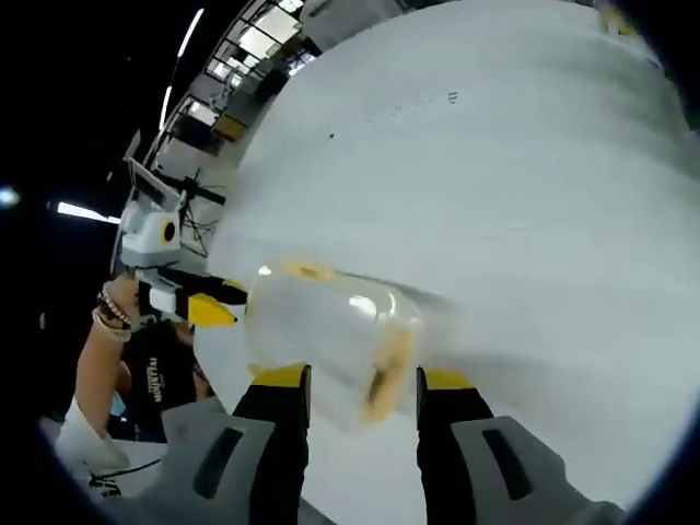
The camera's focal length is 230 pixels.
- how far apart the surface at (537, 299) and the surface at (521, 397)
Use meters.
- 0.077 m
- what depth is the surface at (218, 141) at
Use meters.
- 4.444 m
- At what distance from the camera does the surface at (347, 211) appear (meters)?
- 0.281 m
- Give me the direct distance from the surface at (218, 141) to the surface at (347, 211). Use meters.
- 6.274 m
